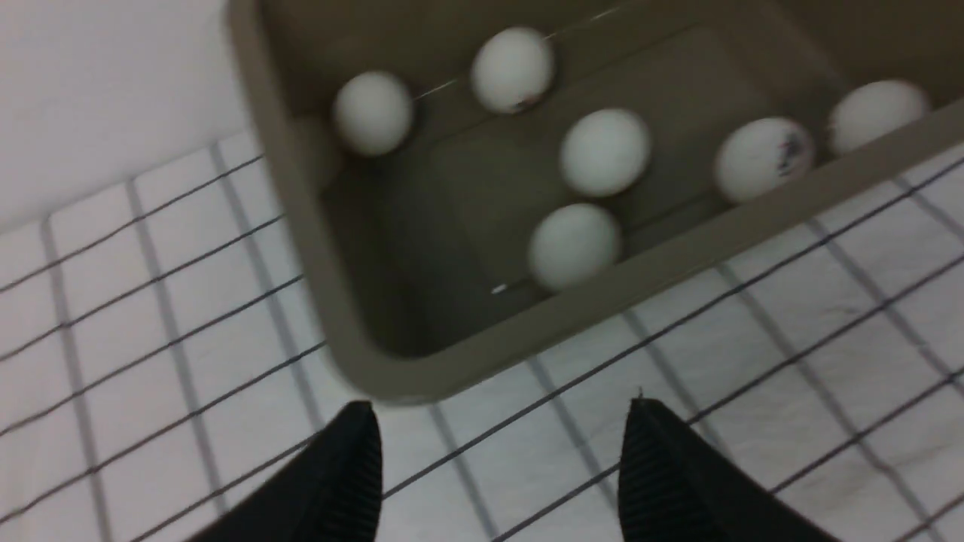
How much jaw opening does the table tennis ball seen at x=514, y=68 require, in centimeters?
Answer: 4.5cm
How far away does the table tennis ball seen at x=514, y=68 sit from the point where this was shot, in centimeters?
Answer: 33.9cm
